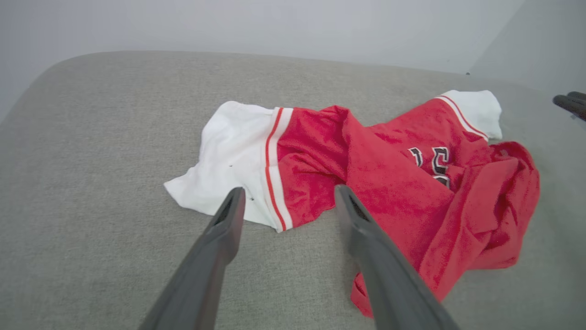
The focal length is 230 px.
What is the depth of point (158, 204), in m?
0.210
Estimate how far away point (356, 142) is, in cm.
21.3
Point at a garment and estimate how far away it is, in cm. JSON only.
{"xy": [389, 183], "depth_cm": 21.3}
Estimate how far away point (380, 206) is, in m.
0.213
